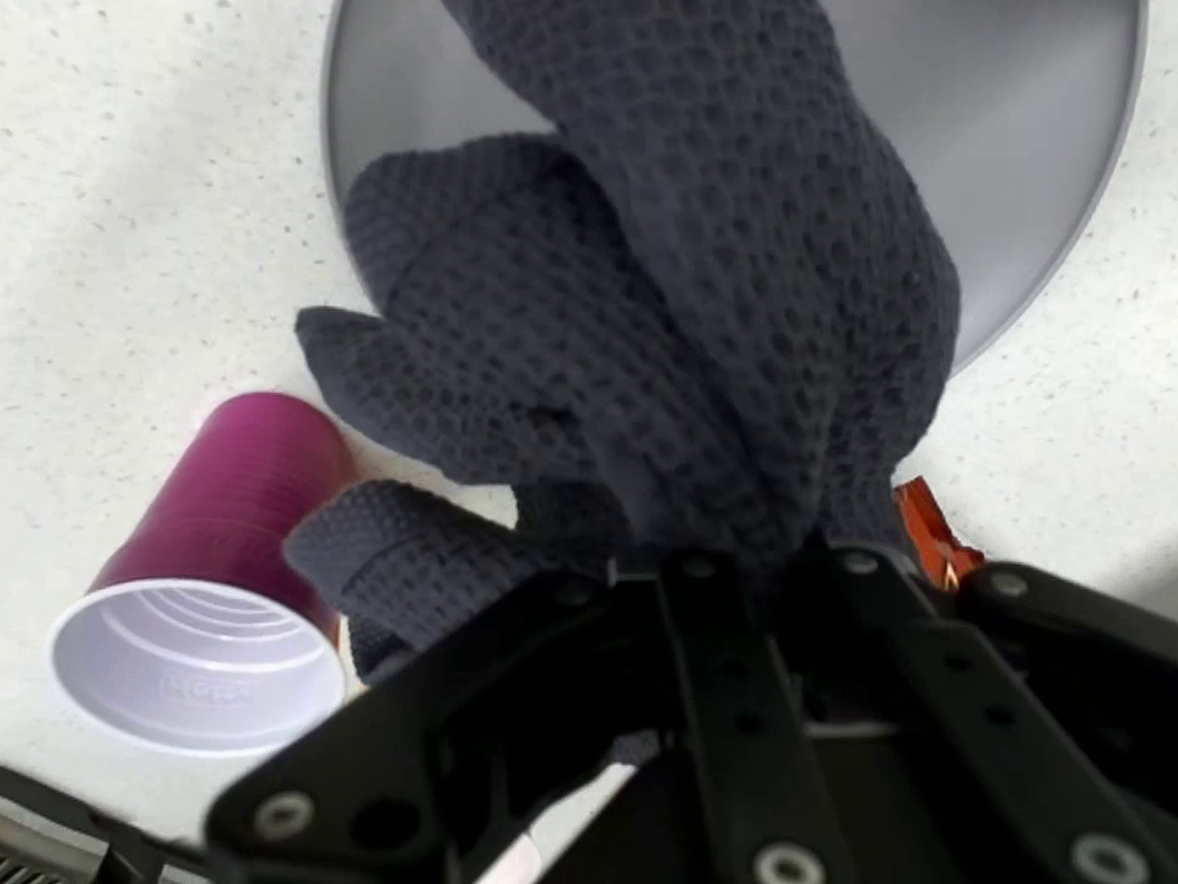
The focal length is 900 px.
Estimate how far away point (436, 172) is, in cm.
14.2
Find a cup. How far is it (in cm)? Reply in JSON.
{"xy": [194, 646], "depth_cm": 33.4}
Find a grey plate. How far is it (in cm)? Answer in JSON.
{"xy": [995, 81], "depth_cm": 29.8}
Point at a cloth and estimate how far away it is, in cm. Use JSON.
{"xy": [652, 348], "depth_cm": 13.1}
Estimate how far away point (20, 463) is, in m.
0.379
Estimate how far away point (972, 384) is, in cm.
38.2
